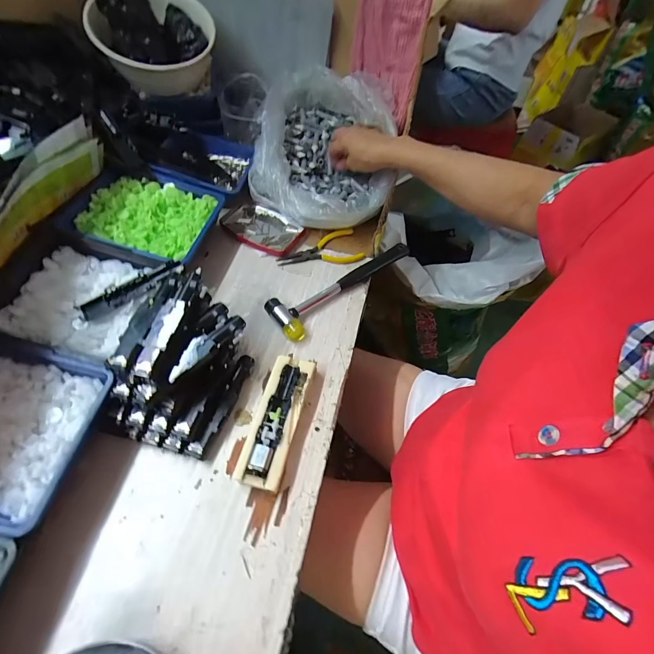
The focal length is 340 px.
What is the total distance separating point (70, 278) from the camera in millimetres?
398

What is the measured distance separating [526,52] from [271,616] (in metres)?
1.384

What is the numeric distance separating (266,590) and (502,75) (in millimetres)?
1298

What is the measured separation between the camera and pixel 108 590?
0.944ft

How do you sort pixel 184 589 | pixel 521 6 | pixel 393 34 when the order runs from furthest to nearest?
1. pixel 521 6
2. pixel 393 34
3. pixel 184 589

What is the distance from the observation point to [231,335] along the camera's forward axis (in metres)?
0.350

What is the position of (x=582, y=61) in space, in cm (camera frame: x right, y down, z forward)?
(118.6, -123.2, 157.6)

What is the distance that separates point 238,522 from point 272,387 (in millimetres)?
133

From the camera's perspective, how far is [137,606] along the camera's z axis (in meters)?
0.284

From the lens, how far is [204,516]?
1.066 ft

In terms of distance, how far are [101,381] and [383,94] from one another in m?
0.586

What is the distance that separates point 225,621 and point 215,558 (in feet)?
0.151

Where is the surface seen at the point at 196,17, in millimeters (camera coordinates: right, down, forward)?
(-211, -502, 550)

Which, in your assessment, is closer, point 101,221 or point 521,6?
point 101,221

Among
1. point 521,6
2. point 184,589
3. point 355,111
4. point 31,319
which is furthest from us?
point 521,6

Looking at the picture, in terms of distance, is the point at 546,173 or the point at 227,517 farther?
the point at 546,173

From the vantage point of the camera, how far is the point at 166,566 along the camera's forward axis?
0.991 feet

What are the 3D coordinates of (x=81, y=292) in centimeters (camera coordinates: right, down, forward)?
(-28.6, -4.1, 39.7)

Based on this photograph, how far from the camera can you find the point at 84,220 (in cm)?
42.8

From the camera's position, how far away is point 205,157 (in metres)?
0.577

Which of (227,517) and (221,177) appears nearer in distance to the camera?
(227,517)

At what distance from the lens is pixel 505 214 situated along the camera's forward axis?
1.375 feet

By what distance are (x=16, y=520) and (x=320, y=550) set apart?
313 mm
